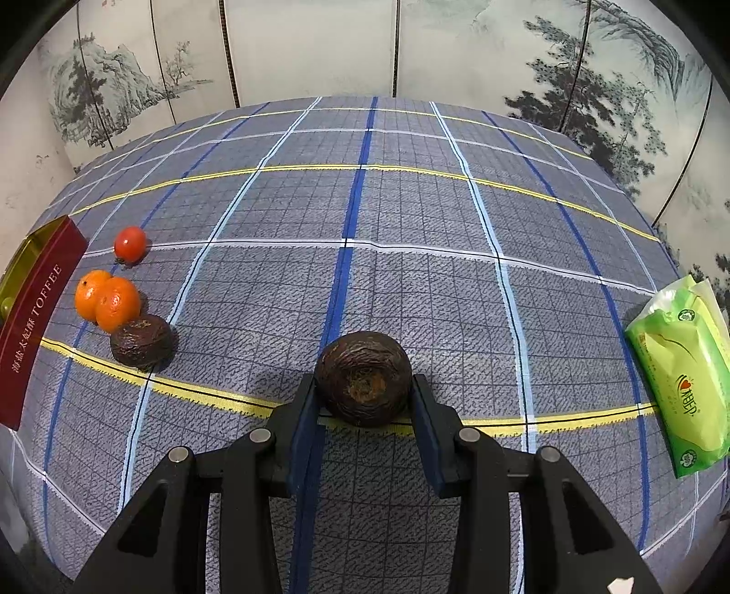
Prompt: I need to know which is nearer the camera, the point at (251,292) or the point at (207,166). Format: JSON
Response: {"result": "point at (251,292)"}

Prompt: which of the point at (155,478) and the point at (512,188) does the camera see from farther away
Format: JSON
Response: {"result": "point at (512,188)"}

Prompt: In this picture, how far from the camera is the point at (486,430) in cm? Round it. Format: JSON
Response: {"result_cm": 11}

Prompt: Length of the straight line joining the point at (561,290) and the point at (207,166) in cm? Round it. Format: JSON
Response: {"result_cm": 37}

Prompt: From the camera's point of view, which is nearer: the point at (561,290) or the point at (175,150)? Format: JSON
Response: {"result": "point at (561,290)"}

